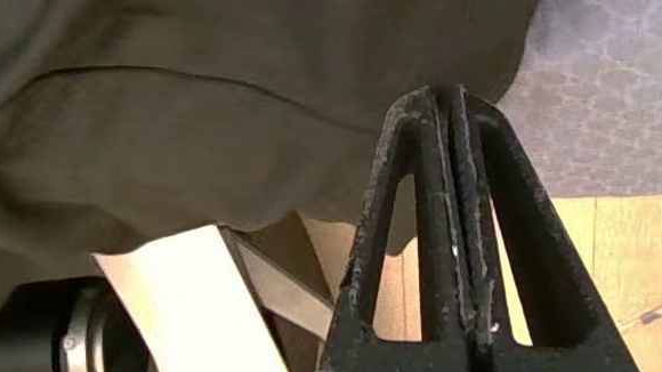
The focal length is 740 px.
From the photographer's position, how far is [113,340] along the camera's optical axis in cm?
62.8

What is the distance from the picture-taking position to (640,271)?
2.427 feet

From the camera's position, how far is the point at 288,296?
0.581m

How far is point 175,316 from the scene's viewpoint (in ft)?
1.746

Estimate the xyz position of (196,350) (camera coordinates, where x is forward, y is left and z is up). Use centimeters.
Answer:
(54.2, 9.4, -11.6)

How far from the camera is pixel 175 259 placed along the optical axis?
1.689ft

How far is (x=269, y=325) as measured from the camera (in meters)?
0.557

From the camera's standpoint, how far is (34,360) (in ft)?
2.005

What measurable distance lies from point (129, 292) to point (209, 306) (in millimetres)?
56

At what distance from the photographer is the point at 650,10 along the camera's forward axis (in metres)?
0.120

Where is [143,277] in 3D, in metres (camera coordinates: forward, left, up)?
(0.520, 0.128, -0.062)

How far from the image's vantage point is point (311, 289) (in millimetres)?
606

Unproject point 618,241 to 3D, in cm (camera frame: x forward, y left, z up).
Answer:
(72.9, -29.1, -5.6)
